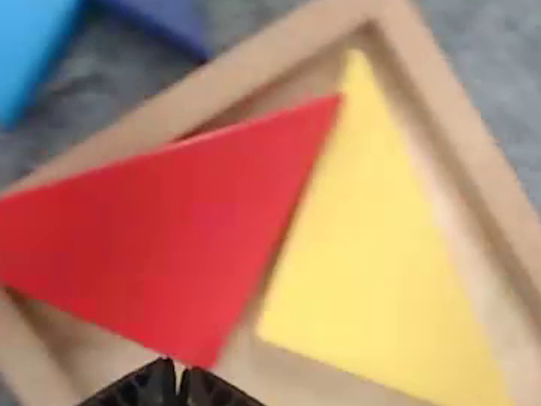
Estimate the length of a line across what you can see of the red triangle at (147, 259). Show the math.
Real size ≈ 4.4 cm
Edges: (118, 165), (178, 359)
Size in pixels = √((178 - 118)² + (359 - 165)²) = 203 px
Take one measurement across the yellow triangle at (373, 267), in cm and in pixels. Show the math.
Real size ≈ 4.6 cm
Edges: (260, 316), (442, 239)
Size in pixels = √((442 - 260)² + (316 - 239)²) = 198 px
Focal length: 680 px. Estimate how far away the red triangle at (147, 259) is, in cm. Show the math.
Distance from the camera = focal length · real size / size in pixels = 680 · 4.4 / 203 = 14.7 cm
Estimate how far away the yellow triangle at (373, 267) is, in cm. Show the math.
Distance from the camera = focal length · real size / size in pixels = 680 · 4.6 / 198 = 15.8 cm
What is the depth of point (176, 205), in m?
0.142
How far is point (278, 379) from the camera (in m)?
0.158
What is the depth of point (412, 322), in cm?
15.5
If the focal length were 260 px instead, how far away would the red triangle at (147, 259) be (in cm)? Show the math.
Distance from the camera = focal length · real size / size in pixels = 260 · 4.4 / 203 = 5.6 cm
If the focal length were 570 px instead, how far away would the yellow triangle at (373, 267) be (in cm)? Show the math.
Distance from the camera = focal length · real size / size in pixels = 570 · 4.6 / 198 = 13.2 cm
